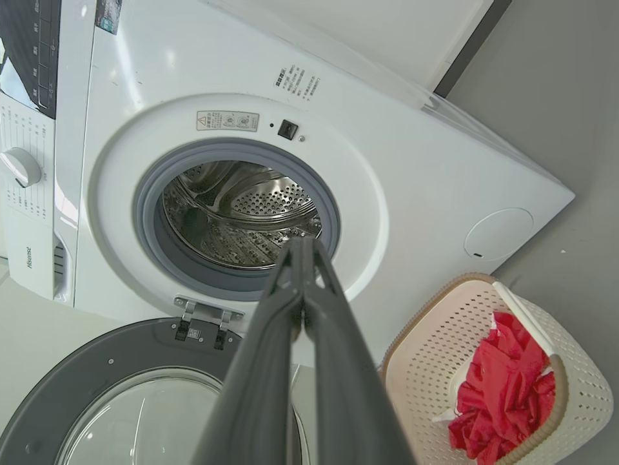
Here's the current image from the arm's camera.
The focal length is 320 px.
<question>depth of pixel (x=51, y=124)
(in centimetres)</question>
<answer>40.4</answer>
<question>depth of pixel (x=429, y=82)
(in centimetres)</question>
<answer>96.5</answer>
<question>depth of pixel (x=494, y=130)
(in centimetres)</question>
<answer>76.3</answer>
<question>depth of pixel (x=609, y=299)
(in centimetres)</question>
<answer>45.6</answer>
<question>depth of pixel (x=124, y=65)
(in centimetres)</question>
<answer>36.2</answer>
